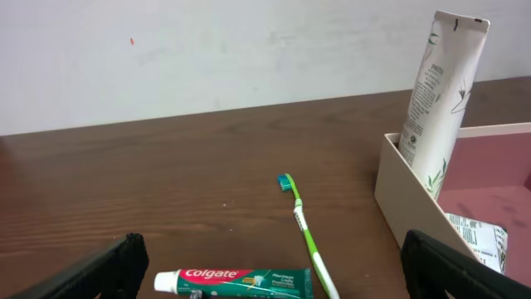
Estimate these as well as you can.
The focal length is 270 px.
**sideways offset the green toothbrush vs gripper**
right by 0.026 m

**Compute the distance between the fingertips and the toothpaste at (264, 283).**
0.171 m

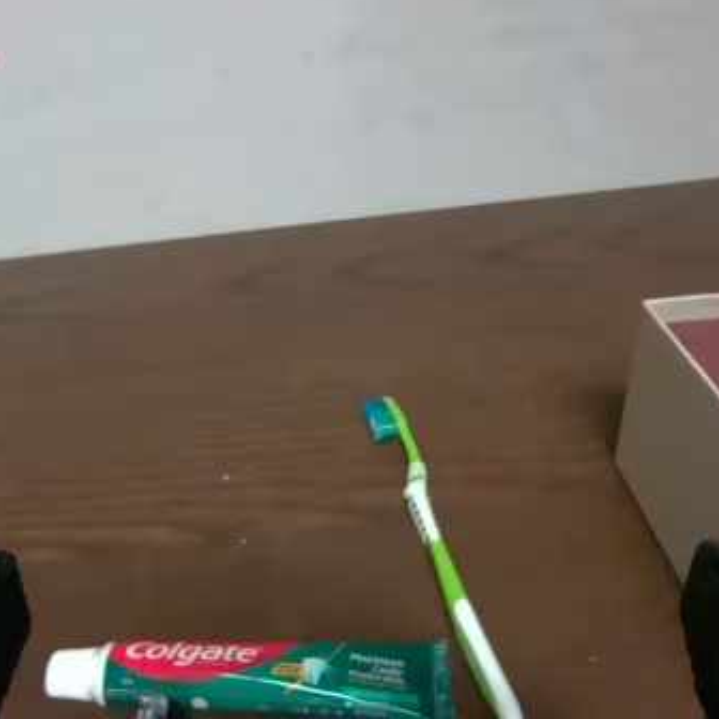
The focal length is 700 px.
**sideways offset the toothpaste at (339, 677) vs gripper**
right by 0.001 m

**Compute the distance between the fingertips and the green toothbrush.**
0.282 m

